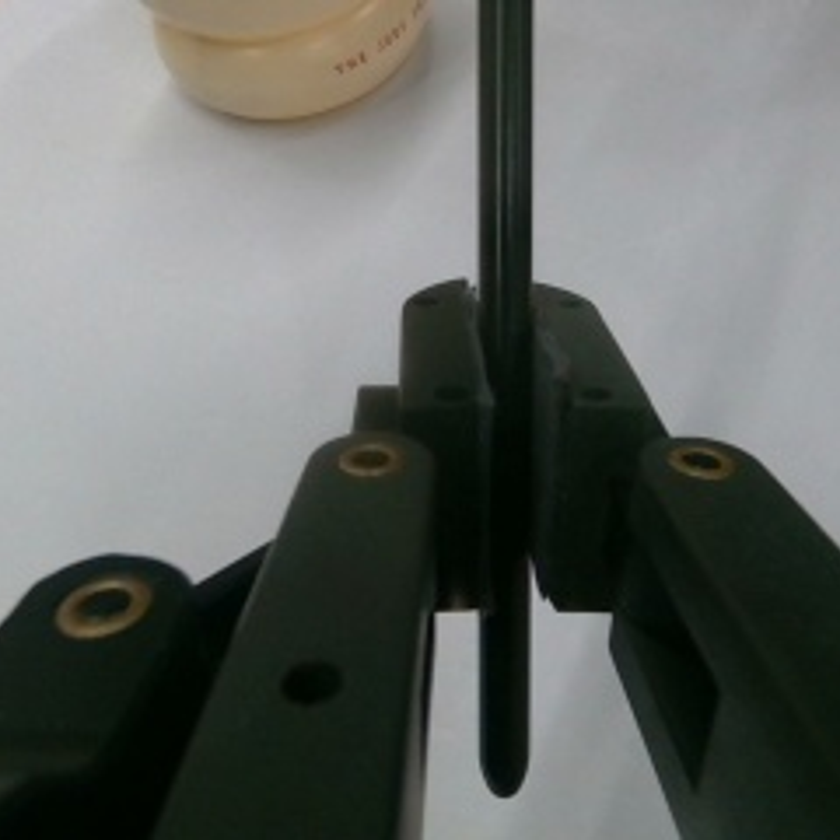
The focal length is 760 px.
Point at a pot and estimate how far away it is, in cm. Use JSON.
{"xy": [285, 61], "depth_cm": 24.9}
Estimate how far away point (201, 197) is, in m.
0.26
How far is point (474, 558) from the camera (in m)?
0.09
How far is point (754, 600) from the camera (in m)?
0.06
